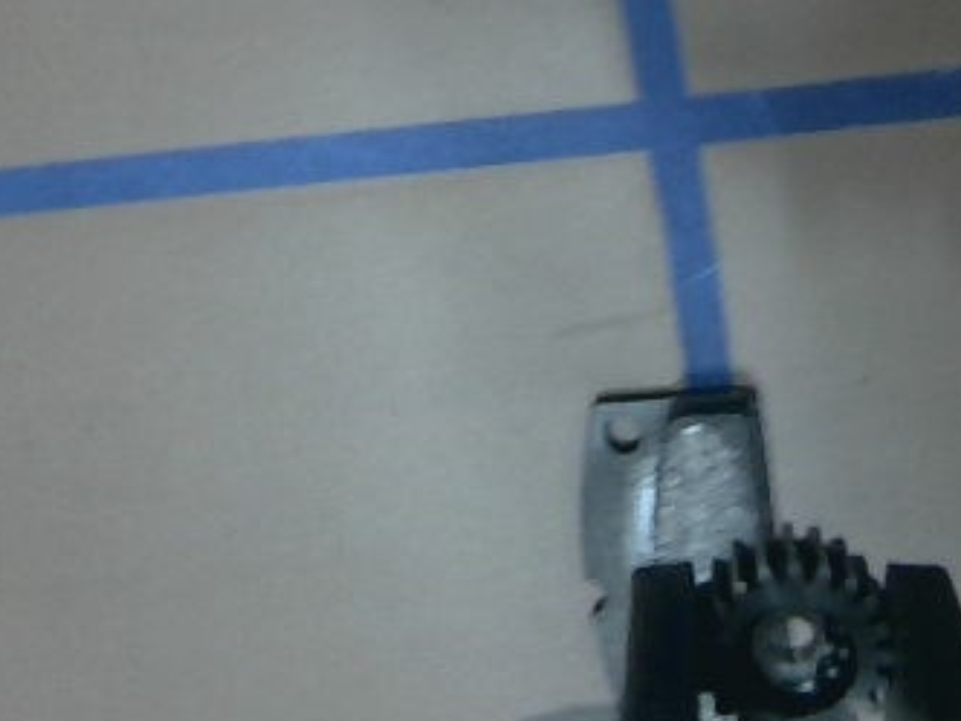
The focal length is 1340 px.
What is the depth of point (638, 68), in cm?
25.2
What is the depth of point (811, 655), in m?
0.140
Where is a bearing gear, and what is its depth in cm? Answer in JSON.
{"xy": [803, 626], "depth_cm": 14.4}
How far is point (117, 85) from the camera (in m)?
0.257
